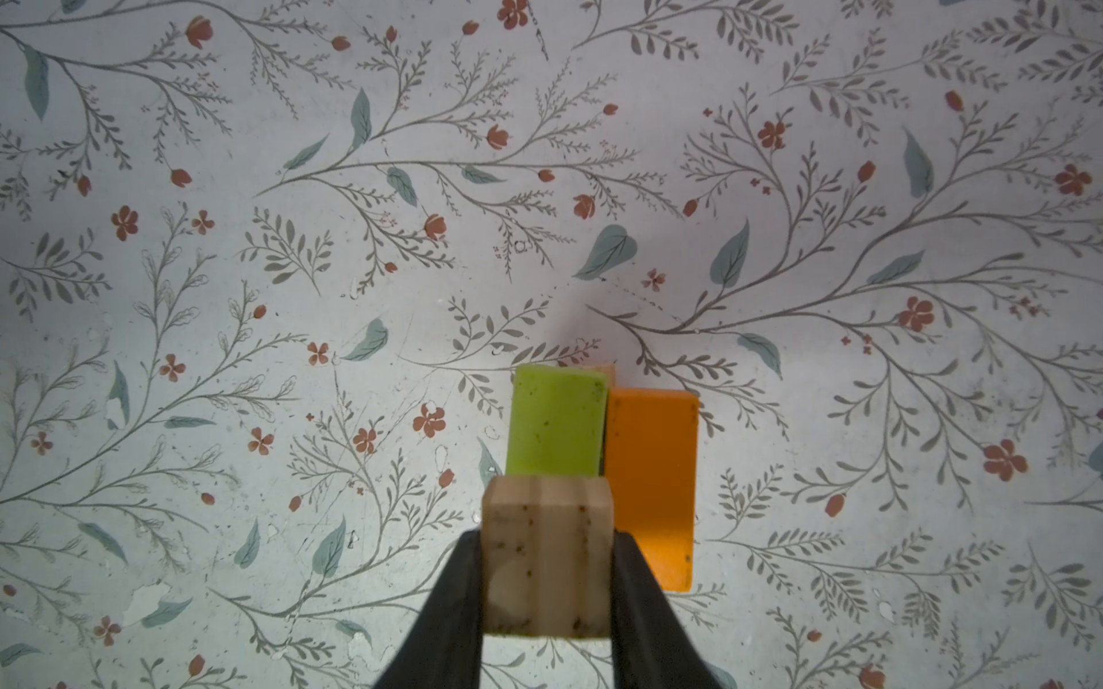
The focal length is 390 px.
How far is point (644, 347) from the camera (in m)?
0.19
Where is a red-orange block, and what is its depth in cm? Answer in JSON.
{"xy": [652, 417], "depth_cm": 12.0}
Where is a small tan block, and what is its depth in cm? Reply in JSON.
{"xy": [546, 515], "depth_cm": 8.3}
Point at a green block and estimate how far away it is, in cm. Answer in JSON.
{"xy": [557, 417], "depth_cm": 12.1}
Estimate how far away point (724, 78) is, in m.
0.19
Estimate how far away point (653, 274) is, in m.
0.19
